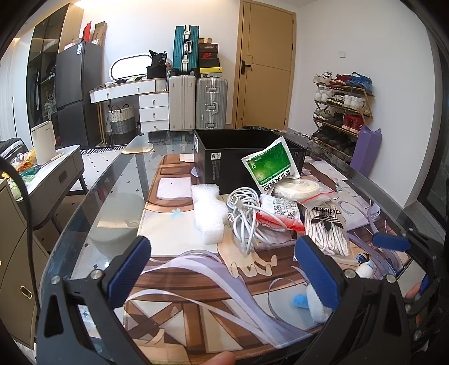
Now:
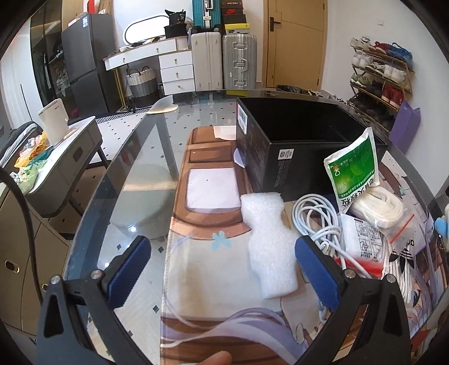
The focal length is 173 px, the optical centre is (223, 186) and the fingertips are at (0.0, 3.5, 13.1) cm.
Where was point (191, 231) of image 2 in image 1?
[158, 209]
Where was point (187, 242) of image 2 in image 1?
[155, 214]
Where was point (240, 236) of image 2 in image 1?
[190, 211]
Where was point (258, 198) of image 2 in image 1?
[201, 186]
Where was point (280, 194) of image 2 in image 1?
[218, 186]
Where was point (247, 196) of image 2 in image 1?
[195, 186]
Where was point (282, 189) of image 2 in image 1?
[219, 183]
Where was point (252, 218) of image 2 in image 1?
[197, 196]
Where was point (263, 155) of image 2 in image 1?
[203, 159]
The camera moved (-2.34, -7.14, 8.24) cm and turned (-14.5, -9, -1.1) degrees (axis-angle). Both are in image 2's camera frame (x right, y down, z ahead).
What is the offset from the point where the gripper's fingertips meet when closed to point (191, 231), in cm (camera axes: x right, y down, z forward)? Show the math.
Same point in image 1: (158, 209)
Lens distortion: small
Corrected for the turn = (158, 209) rotated by (14.5, 9, 1.1) degrees = (188, 164)
Disparity in y = 164 − 231 = -67 px
Pixels from centre = 164 − 186 = -22 px
Depth = (focal length × move down − pixels from centre × move ahead) ÷ disparity = (173 × (-7.14) − (-22) × 8.24) ÷ (-67) = (-1235.22 − (-181.28)) ÷ (-67) = -1053.94 ÷ (-67) = 15.7 cm
Right of the camera ≈ -3.0 cm
Down from the camera ≈ 4.3 cm
Offset = (right, down, depth) − fingertips = (-3.0, 4.3, 15.7) − (0.0, 3.5, 13.1) = (-3.0, 0.8, 2.6) cm
Between the fingers? no
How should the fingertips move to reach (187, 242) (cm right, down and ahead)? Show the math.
Same point in image 1: (155, 214)
Lens distortion: small
Corrected for the turn = (155, 214) rotated by (14.5, 9, 1.1) degrees = (185, 169)
Disparity in y = 169 − 242 = -73 px
Pixels from centre = 169 − 186 = -17 px
Depth = (focal length × move down − pixels from centre × move ahead) ÷ disparity = (173 × (-7.14) − (-17) × 8.24) ÷ (-73) = (-1235.22 − (-140.08)) ÷ (-73) = -1095.14 ÷ (-73) = 15.0 cm
Right of the camera ≈ -3.3 cm
Down from the camera ≈ 5.1 cm
Offset = (right, down, depth) − fingertips = (-3.3, 5.1, 15.0) − (0.0, 3.5, 13.1) = (-3.3, 1.6, 1.9) cm
Between the fingers? no
